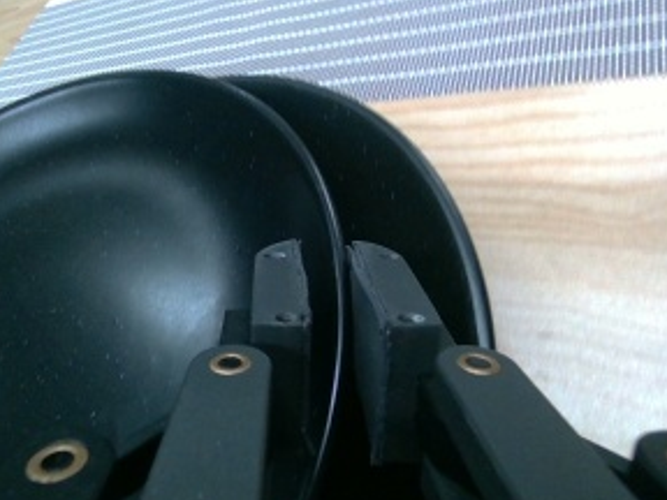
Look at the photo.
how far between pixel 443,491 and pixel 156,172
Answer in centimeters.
14.1 centimeters

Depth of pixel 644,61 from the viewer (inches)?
6.6 inches

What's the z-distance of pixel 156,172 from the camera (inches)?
6.7 inches

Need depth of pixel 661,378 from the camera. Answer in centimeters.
11.9 centimeters

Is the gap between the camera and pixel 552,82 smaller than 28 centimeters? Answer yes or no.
Yes

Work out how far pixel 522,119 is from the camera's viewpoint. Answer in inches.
6.7 inches

